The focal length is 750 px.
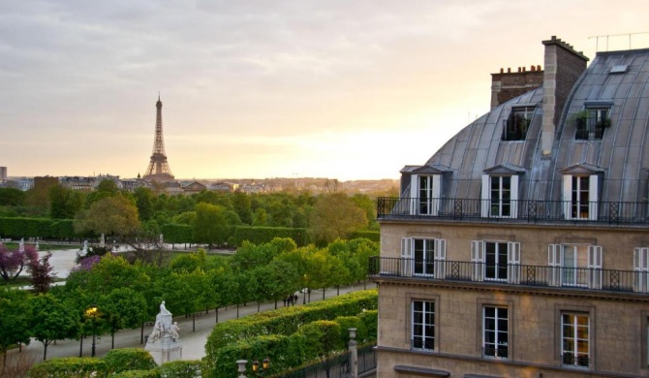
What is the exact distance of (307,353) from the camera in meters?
37.4

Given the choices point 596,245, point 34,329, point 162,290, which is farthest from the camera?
point 162,290

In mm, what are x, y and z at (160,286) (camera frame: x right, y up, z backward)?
(-10854, -6435, -49812)

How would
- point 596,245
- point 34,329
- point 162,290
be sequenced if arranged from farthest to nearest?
point 162,290
point 34,329
point 596,245

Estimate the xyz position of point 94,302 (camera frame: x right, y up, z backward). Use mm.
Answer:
(-13529, -6693, -44312)

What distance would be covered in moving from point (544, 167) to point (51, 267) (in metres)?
45.3

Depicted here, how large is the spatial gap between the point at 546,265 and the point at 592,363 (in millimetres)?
3492

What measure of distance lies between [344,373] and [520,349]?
12529mm

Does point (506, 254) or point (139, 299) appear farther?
point (139, 299)

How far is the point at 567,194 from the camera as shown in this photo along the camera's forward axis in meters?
25.7

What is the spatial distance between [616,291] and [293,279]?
37.3 metres

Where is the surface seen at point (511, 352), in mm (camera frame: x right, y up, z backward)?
(6405, -5578, -25750)

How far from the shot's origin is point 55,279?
216 feet

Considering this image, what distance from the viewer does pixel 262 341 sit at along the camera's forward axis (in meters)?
33.9

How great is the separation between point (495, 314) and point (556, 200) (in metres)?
4.49

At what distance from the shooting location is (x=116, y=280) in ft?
171

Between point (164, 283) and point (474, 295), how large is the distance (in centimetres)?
2897

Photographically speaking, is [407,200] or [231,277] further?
[231,277]

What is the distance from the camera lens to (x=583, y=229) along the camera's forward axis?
2498cm

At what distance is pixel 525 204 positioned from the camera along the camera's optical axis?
26.4 meters

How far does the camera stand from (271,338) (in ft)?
113

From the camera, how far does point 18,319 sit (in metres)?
40.5

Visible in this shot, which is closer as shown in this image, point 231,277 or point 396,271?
point 396,271
